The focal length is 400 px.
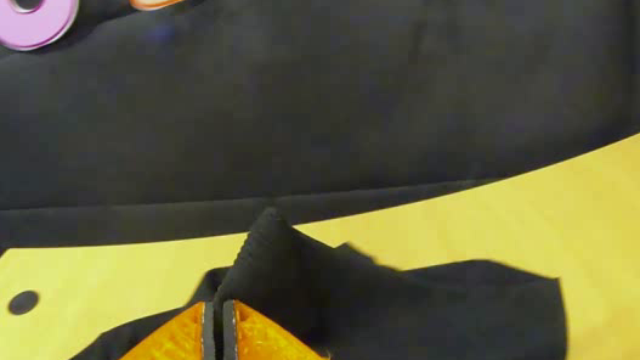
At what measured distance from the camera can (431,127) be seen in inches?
21.73

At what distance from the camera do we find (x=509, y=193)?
470mm

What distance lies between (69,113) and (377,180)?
1.617 ft

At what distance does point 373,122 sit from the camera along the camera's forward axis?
21.74 inches

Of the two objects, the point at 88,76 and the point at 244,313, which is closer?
the point at 244,313

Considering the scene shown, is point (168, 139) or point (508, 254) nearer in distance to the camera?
point (508, 254)

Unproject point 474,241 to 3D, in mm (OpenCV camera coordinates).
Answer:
(170, 73, 408)

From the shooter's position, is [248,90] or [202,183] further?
[202,183]

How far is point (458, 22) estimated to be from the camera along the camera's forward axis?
1.572 ft

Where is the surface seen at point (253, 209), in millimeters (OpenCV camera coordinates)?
(-103, 52, 622)

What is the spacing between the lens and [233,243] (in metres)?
0.480

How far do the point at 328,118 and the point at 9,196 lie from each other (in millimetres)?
630

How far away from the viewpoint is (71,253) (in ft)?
1.569

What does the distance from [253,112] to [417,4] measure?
0.928 feet

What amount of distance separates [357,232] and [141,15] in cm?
43.1

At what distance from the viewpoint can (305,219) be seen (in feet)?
2.002

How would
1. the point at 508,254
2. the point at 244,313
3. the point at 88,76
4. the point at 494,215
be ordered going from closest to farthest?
1. the point at 244,313
2. the point at 508,254
3. the point at 494,215
4. the point at 88,76

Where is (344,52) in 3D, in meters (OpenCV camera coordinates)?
(0.039, -0.186, 0.506)

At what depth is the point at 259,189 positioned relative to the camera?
1.988 ft

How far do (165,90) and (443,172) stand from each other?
0.428m

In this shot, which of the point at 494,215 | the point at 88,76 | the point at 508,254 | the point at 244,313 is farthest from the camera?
the point at 88,76

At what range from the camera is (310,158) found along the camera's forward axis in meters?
0.580

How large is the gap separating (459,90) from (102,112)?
1.728 feet
